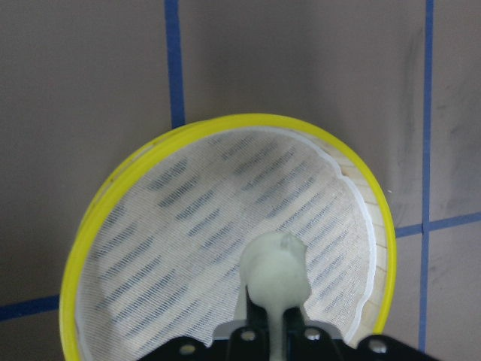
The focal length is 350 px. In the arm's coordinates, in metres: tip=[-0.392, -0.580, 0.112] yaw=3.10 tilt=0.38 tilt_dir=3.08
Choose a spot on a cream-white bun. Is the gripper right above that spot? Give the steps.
Cream-white bun: pixel (273, 272)
Spot straight below the gripper: (210, 247)
Error right in the image ≈ -0.003 m
Error up in the image ≈ 0.020 m, ignoring height (the point only appears below the landing spot because of the viewpoint)
Image right, in the arm's axes = (cos(yaw), sin(yaw)) = (cos(3.10), sin(3.10)) = (-0.999, 0.042)
Image up, in the arm's axes = (-sin(yaw), cos(yaw)) = (-0.042, -0.999)
Move = error right * image right + error up * image up = -0.003 * (-0.999, 0.042) + 0.020 * (-0.042, -0.999) = (0.002, -0.020) m
Target = tip + move = (-0.392, -0.580) + (0.002, -0.020) = (-0.390, -0.600) m
Distance to move = sqrt(0.002^2 + (-0.020)^2) = 0.02010 m
Lined up (within 0.02 m)? 0.02010 >= 0.02, so no
